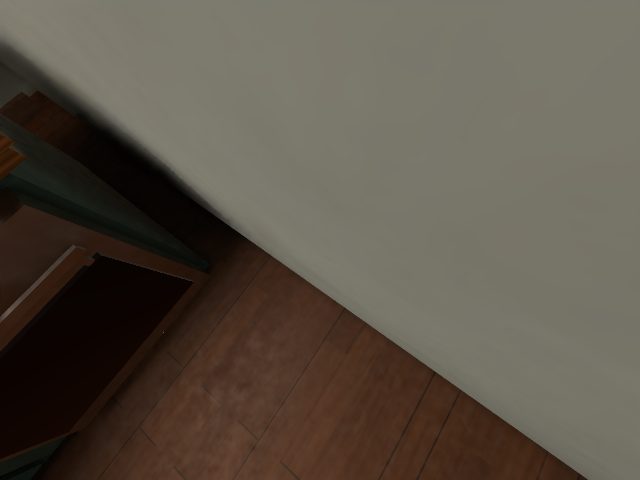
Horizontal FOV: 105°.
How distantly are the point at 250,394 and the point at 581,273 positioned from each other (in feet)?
4.306

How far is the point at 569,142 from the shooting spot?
6.9cm

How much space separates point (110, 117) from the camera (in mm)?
626

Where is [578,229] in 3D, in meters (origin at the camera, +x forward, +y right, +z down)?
(0.089, 0.093, -0.004)

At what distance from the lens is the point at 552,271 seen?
115mm

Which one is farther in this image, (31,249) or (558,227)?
(31,249)

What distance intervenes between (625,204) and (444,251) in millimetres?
90

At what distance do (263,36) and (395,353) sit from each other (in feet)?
4.124

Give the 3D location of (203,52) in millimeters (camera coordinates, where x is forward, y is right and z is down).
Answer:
(140, -66, -106)

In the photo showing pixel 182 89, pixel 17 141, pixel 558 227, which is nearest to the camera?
pixel 558 227

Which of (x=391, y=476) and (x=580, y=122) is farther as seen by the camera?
(x=391, y=476)

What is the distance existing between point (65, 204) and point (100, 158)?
4.554ft

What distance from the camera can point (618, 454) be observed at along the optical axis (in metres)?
0.329

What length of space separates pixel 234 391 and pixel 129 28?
1.316m

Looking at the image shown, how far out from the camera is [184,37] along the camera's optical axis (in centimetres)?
13.9

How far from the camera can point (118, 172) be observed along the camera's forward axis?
1.614m

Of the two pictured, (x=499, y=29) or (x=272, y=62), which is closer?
(x=499, y=29)

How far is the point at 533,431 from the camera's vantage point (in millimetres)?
712

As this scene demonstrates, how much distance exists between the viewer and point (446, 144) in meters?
0.093

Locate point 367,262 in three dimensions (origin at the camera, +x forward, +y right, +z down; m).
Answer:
(0.295, 0.057, 0.027)

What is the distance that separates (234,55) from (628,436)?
46.8cm

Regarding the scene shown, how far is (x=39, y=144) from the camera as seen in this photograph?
3.883 feet

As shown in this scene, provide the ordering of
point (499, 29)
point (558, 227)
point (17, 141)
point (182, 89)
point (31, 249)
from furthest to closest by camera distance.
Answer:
point (17, 141)
point (31, 249)
point (182, 89)
point (558, 227)
point (499, 29)
